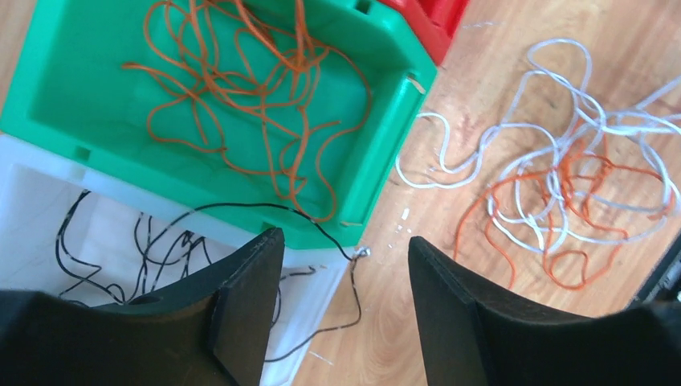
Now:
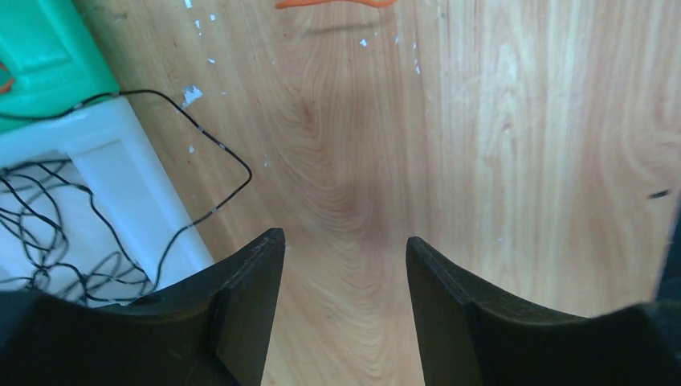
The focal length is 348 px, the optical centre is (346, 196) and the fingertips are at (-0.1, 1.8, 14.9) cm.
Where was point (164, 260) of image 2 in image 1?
[301, 346]
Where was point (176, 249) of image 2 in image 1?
[310, 342]
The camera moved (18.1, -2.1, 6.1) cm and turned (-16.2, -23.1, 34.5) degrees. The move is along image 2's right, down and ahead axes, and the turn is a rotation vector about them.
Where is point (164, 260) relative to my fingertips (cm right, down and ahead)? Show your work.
Match in image 1: (301, 346)
Lens distortion: small
With the camera's turn undone = (301, 346) rotated by (16.2, 23.1, -34.5) degrees = (500, 208)
Parallax in x = 500 - 164 = 336 px
Pixels from centre = 500 - 346 = 154 px
Depth = (focal length × move right - pixels from centre × move ahead) / parallax = (348 × 18.1 - 154 × 6.1) / 336 = (6298.8 - 939.4) / 336 = 5359.4 / 336 = 16.0 cm
Right of the camera = (x - centre x) × depth / focal length = (164 - 346) × 16.0 / 348 = -8.4 cm
Down from the camera = (y - centre y) × depth / focal length = (260 - 196) × 16.0 / 348 = 2.9 cm
From the fingertips = (right, down, depth) - fingertips = (-8.4, 2.9, 16.0) - (-0.1, 1.8, 14.9) = (-8.3, 1.1, 1.1) cm
Would the fingertips close on that exact spot? no
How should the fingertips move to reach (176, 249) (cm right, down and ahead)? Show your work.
Match in image 1: (310, 342)
Lens distortion: small
With the camera's turn undone = (310, 342) rotated by (16.2, 23.1, -34.5) degrees = (506, 200)
Parallax in x = 506 - 176 = 330 px
Pixels from centre = 506 - 346 = 160 px
Depth = (focal length × move right - pixels from centre × move ahead) / parallax = (348 × 18.1 - 160 × 6.1) / 330 = (6298.8 - 976) / 330 = 5322.8 / 330 = 16.1 cm
Right of the camera = (x - centre x) × depth / focal length = (176 - 346) × 16.1 / 348 = -7.9 cm
Down from the camera = (y - centre y) × depth / focal length = (249 - 196) × 16.1 / 348 = 2.5 cm
From the fingertips = (right, down, depth) - fingertips = (-7.9, 2.5, 16.1) - (-0.1, 1.8, 14.9) = (-7.8, 0.7, 1.2) cm
Would the fingertips close on that exact spot? no
